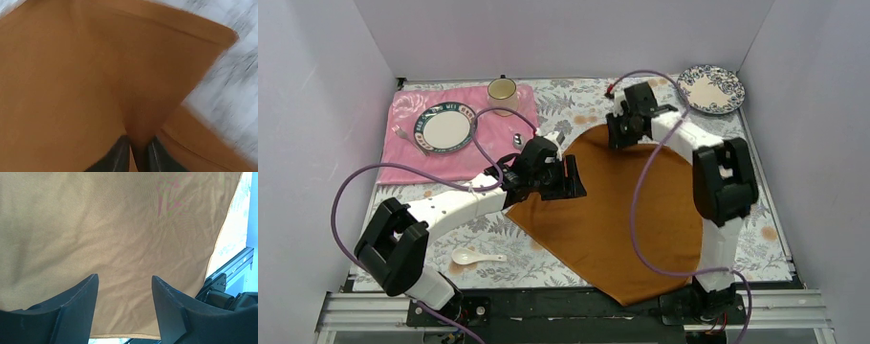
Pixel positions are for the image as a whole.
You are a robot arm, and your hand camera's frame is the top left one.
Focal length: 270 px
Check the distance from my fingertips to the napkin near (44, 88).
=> Distance is 86 millimetres.
